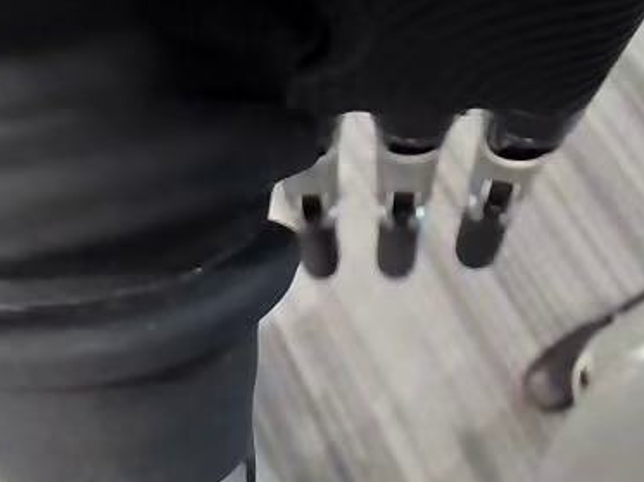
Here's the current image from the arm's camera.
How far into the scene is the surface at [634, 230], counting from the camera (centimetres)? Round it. roughly 53 centimetres
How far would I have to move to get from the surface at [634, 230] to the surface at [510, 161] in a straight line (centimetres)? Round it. roughly 48 centimetres
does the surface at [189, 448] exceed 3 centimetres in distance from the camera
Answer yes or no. yes
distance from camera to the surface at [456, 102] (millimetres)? roughly 88 millimetres
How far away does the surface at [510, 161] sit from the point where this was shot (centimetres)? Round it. roughly 14 centimetres
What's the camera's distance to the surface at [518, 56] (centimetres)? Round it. roughly 8 centimetres
